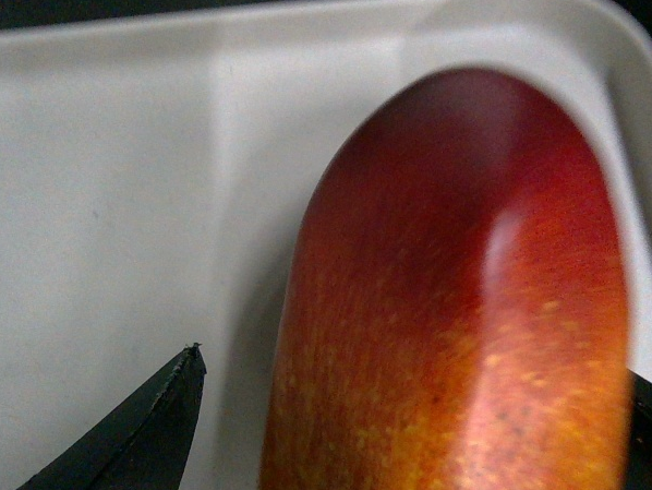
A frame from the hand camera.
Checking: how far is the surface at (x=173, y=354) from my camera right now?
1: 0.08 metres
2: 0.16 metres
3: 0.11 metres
3

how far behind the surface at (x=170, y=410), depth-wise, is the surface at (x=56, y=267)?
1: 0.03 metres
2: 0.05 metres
1

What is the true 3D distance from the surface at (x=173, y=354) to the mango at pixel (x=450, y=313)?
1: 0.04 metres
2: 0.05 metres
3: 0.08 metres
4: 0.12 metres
3

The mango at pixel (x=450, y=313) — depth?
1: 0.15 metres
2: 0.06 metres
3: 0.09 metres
2

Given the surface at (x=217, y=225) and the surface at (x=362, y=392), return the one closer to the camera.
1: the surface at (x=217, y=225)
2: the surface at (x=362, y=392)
2

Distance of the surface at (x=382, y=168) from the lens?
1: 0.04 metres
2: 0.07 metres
2

